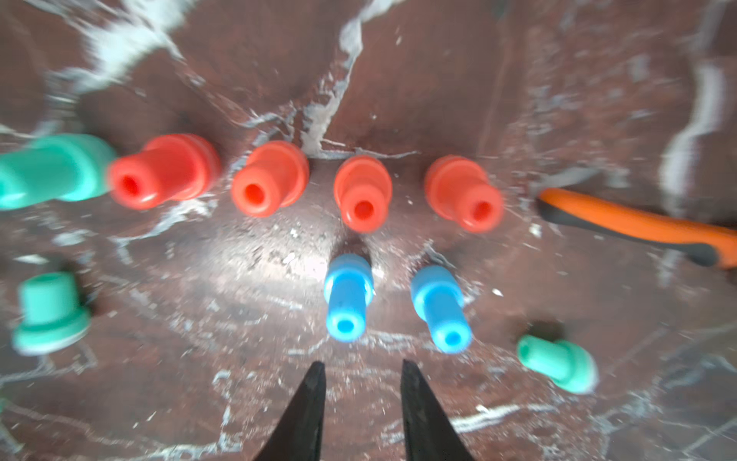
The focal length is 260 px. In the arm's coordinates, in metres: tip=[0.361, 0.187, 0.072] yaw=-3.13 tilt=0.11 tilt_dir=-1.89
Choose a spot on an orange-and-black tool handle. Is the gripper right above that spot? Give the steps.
Orange-and-black tool handle: at (610, 219)
Going straight down, the gripper lands at: (362, 330)
Offset right in the image: about 0.113 m
Offset up in the image: about 0.044 m
Image right, in the arm's axes = (cos(yaw), sin(yaw)) = (cos(-3.13), sin(-3.13)) = (-1.000, -0.012)
Image up, in the arm's axes = (-sin(yaw), cos(yaw)) = (0.012, -1.000)
Move = offset right * image right + offset up * image up = 0.113 * (-1.000, -0.012) + 0.044 * (0.012, -1.000) = (-0.112, -0.045) m
Goal = tip + move = (0.361, 0.187) + (-0.112, -0.045) = (0.249, 0.142) m
Distance to move = sqrt((-0.112)^2 + (-0.045)^2) = 0.121 m
Lined up (within 0.02 m)? 0.121 >= 0.02, so no
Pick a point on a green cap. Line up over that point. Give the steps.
Green cap: at (559, 359)
Going straight down, the gripper lands at: (362, 330)
Offset right in the image: about 0.119 m
Offset up in the image: about -0.041 m
Image right, in the arm's axes = (cos(yaw), sin(yaw)) = (cos(-3.13), sin(-3.13)) = (-1.000, -0.012)
Image up, in the arm's axes = (-sin(yaw), cos(yaw)) = (0.012, -1.000)
Move = offset right * image right + offset up * image up = 0.119 * (-1.000, -0.012) + (-0.041) * (0.012, -1.000) = (-0.119, 0.040) m
Goal = tip + move = (0.361, 0.187) + (-0.119, 0.040) = (0.242, 0.227) m
Distance to move = sqrt((-0.119)^2 + 0.040^2) = 0.126 m
Lined up to begin with (within 0.02 m)? 0.126 >= 0.02, so no
